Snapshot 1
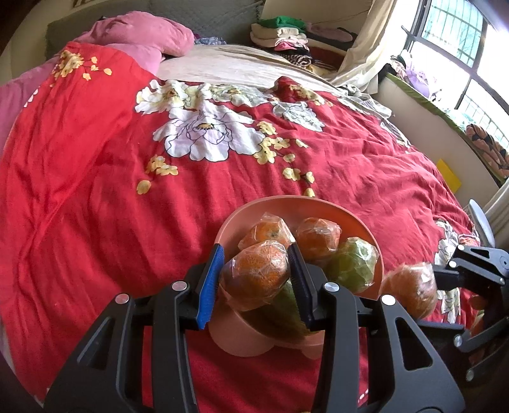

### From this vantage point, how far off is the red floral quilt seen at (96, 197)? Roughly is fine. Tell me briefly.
15 cm from the camera.

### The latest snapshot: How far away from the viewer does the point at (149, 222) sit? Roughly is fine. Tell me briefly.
I'd say 15 cm.

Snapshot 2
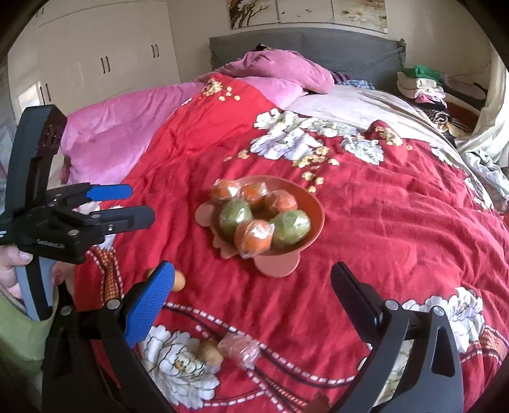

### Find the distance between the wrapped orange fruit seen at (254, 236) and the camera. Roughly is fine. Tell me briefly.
Somewhere near 20 cm.

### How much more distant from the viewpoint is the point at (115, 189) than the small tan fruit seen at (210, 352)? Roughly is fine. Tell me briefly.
Something like 6 cm.

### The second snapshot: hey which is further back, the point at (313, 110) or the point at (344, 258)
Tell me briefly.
The point at (313, 110).

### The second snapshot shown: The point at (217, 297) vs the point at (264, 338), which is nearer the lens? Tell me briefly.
Looks like the point at (264, 338).

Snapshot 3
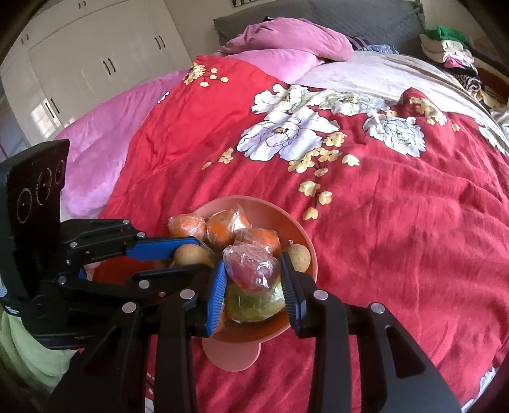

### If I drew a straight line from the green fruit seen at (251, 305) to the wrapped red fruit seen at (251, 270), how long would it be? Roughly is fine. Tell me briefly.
Approximately 4 cm.

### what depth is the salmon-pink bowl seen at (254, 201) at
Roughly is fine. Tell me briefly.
Roughly 20 cm.

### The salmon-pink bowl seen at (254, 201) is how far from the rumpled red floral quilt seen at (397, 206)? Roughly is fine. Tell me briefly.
I'd say 14 cm.

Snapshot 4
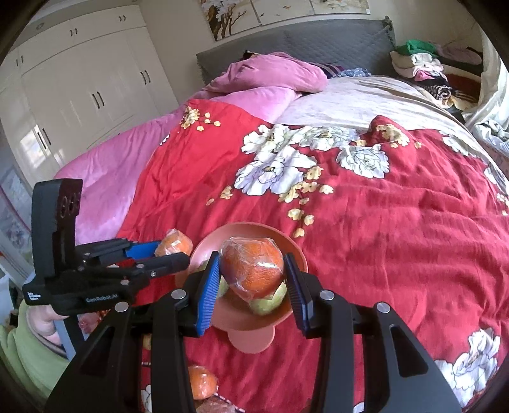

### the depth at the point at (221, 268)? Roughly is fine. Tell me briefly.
Roughly 11 cm.

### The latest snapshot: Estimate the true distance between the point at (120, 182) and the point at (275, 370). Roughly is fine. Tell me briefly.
Straight line: 47 cm.

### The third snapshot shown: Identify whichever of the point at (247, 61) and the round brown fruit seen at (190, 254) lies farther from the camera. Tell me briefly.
It's the point at (247, 61).

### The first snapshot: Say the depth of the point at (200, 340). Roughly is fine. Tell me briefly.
11 cm or so.

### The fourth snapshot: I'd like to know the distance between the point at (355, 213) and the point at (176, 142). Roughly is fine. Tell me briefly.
They're about 40 cm apart.

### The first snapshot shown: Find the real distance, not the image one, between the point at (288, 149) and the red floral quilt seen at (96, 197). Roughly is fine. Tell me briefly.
~23 cm

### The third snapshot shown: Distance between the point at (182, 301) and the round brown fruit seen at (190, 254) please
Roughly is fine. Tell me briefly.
Roughly 7 cm.

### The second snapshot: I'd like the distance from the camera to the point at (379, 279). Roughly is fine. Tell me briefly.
The point at (379, 279) sits about 16 cm away.

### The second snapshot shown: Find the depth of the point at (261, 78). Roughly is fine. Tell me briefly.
About 61 cm from the camera.

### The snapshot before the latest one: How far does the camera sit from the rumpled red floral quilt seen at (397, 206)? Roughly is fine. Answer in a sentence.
The camera is 15 cm from the rumpled red floral quilt seen at (397, 206).

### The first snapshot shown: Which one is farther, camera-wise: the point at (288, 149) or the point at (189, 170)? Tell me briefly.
The point at (288, 149) is deeper.

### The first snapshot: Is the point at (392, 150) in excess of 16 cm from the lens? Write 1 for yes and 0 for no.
1

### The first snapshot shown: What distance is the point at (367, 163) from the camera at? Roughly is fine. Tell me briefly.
That's 29 cm.

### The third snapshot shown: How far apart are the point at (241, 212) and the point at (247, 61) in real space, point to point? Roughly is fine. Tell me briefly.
I'd say 44 cm.

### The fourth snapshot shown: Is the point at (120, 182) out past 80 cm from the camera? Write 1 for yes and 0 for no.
0

